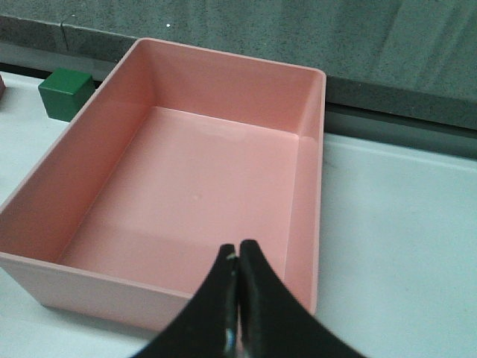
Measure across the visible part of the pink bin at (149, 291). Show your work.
Real size ≈ 24.6 cm
Opposite edges: (24, 180), (320, 192)
Size in the image = √((320 - 24)² + (192 - 180)²) = 296 px
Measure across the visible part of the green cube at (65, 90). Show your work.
Real size ≈ 7.1 cm
Opposite edges: (46, 112), (82, 72)
Size in the image = √((82 - 46)² + (112 - 72)²) = 54 px
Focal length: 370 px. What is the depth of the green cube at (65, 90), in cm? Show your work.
Depth = focal length · real size / size in the image = 370 · 7.1 / 54 = 48.6 cm
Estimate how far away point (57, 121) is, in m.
0.49
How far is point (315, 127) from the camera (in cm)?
41.4
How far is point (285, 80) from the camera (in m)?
0.47
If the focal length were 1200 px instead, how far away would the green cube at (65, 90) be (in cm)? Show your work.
Depth = focal length · real size / size in the image = 1200 · 7.1 / 54 = 157.8 cm
